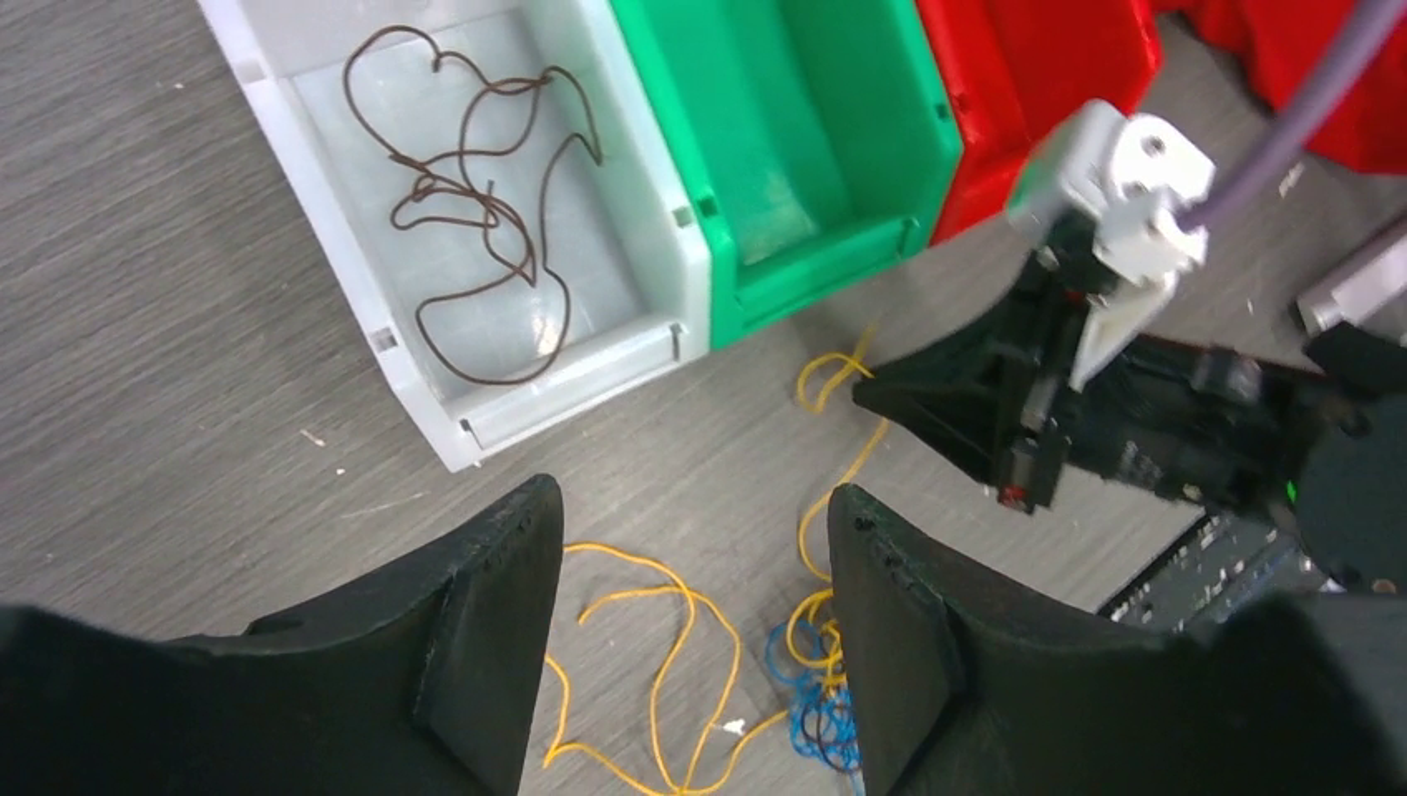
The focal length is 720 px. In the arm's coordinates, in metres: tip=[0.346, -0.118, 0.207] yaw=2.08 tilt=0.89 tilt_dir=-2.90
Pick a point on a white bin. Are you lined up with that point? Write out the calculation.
White bin: pixel (632, 264)
Where the gripper would land, going straight down: (571, 431)
Error right in the image: about 0.027 m
Error up in the image: about 0.077 m
Image right, in the arm's axes = (cos(yaw), sin(yaw)) = (cos(2.08), sin(2.08)) = (-0.487, 0.873)
Image up, in the arm's axes = (-sin(yaw), cos(yaw)) = (-0.873, -0.487)
Move = error right * image right + error up * image up = 0.027 * (-0.487, 0.873) + 0.077 * (-0.873, -0.487) = (-0.080, -0.014) m
Goal = tip + move = (0.346, -0.118) + (-0.080, -0.014) = (0.266, -0.132) m
Distance to move = sqrt((-0.080)^2 + (-0.014)^2) = 0.081 m
Lined up (within 0.02 m)? 0.081 >= 0.02, so no
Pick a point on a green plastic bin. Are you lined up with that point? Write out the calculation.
Green plastic bin: pixel (793, 87)
Where the gripper would land, going straight down: (571, 431)
Error right in the image: about 0.108 m
Error up in the image: about 0.167 m
Image right, in the arm's axes = (cos(yaw), sin(yaw)) = (cos(2.08), sin(2.08)) = (-0.487, 0.873)
Image up, in the arm's axes = (-sin(yaw), cos(yaw)) = (-0.873, -0.487)
Move = error right * image right + error up * image up = 0.108 * (-0.487, 0.873) + 0.167 * (-0.873, -0.487) = (-0.198, 0.013) m
Goal = tip + move = (0.346, -0.118) + (-0.198, 0.013) = (0.148, -0.105) m
Distance to move = sqrt((-0.198)^2 + 0.013^2) = 0.198 m
Lined up (within 0.02 m)? 0.198 >= 0.02, so no
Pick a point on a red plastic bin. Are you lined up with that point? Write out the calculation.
Red plastic bin: pixel (1032, 57)
Where the gripper would land, going straight down: (571, 431)
Error right in the image: about 0.237 m
Error up in the image: about 0.193 m
Image right, in the arm's axes = (cos(yaw), sin(yaw)) = (cos(2.08), sin(2.08)) = (-0.487, 0.873)
Image up, in the arm's axes = (-sin(yaw), cos(yaw)) = (-0.873, -0.487)
Move = error right * image right + error up * image up = 0.237 * (-0.487, 0.873) + 0.193 * (-0.873, -0.487) = (-0.284, 0.113) m
Goal = tip + move = (0.346, -0.118) + (-0.284, 0.113) = (0.062, -0.005) m
Distance to move = sqrt((-0.284)^2 + 0.113^2) = 0.306 m
Lined up (within 0.02 m)? 0.306 >= 0.02, so no
